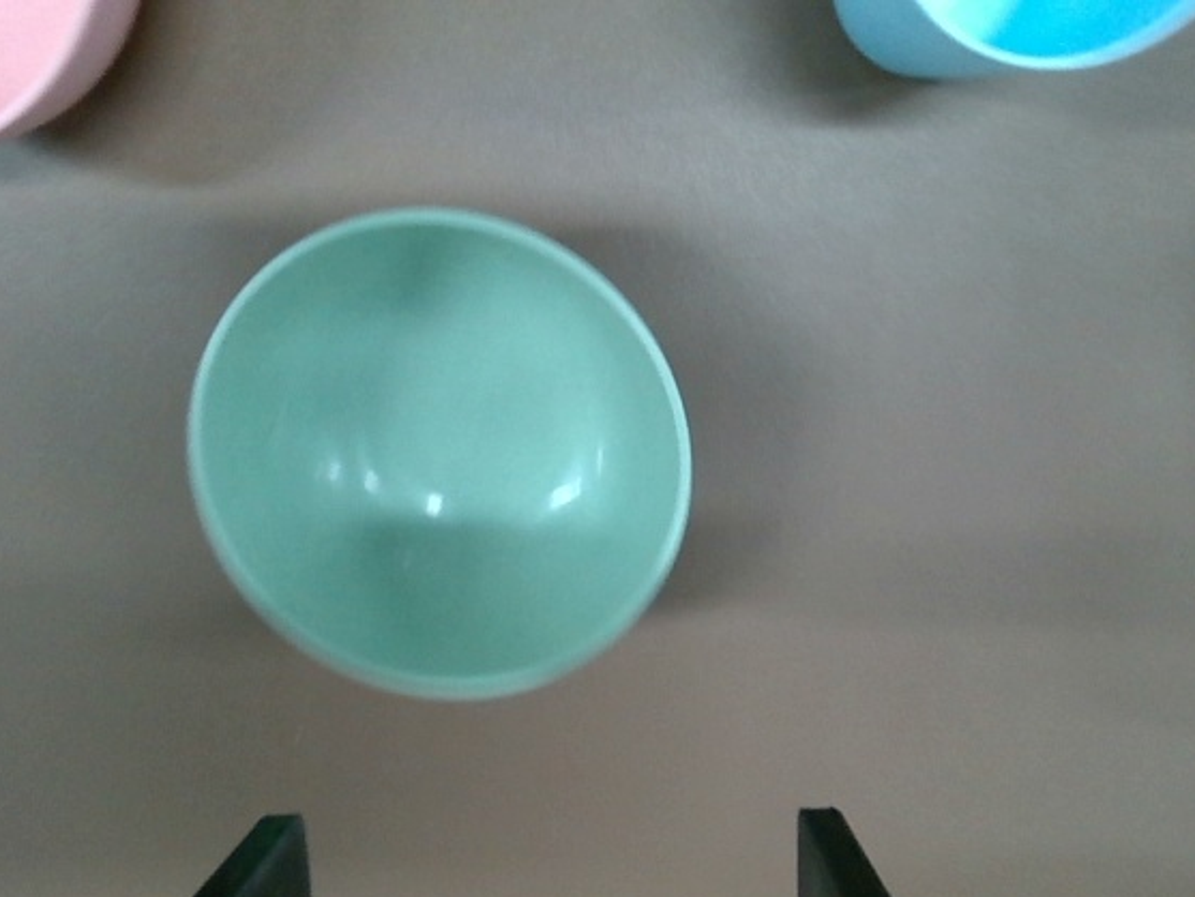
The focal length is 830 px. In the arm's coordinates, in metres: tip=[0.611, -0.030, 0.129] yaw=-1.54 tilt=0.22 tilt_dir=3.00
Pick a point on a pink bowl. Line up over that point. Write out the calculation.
Pink bowl: at (7, 65)
Going straight down, the gripper lands at: (580, 631)
Offset right in the picture ≈ -0.160 m
Offset up in the picture ≈ 0.155 m
Picture right, in the arm's axes = (cos(yaw), sin(yaw)) = (cos(-1.54), sin(-1.54)) = (0.031, -1.000)
Picture up, in the arm's axes = (-sin(yaw), cos(yaw)) = (1.000, 0.031)
Move = offset right · picture right + offset up · picture up = -0.160 · (0.031, -1.000) + 0.155 · (1.000, 0.031) = (0.150, 0.165) m
Goal = tip + move = (0.611, -0.030) + (0.150, 0.165) = (0.761, 0.135) m
Length of the move = √(0.150² + 0.165²) = 0.223 m
Lined up before the move (within 0.02 m)? 0.223 ≥ 0.02, so no
